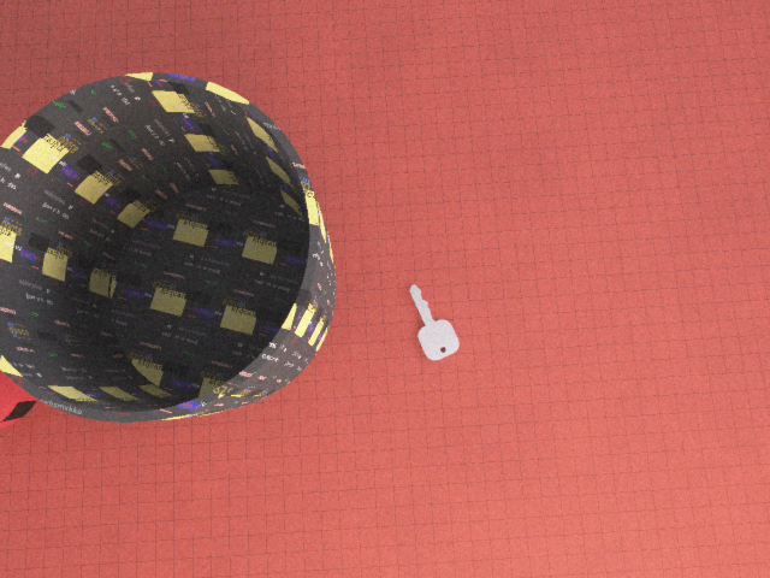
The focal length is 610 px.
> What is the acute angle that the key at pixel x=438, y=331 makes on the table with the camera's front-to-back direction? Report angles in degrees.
~20 deg
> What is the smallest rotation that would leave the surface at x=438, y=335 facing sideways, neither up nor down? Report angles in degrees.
~90 deg
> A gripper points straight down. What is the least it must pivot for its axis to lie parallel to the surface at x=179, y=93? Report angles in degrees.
~0 deg
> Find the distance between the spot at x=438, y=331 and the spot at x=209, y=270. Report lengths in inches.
~6.6 inches
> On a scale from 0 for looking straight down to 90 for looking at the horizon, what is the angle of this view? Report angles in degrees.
~10 deg
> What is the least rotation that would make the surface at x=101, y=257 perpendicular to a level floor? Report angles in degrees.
~4 deg
